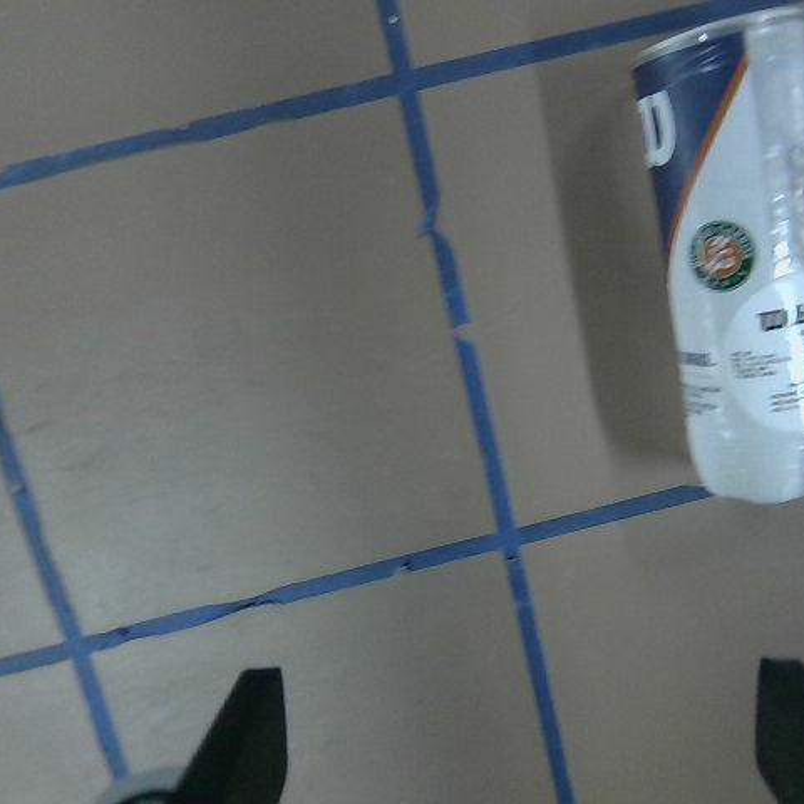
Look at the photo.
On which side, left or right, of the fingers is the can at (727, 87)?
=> It's right for the can at (727, 87).
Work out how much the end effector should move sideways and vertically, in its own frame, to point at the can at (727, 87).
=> The gripper should go 0.10 m right and 0.17 m up.
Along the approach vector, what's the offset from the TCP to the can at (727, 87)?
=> Around 0.17 m forward.
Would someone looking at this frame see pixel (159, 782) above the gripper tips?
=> No.
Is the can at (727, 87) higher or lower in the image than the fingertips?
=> In the image, the can at (727, 87) appears higher than the fingertips.
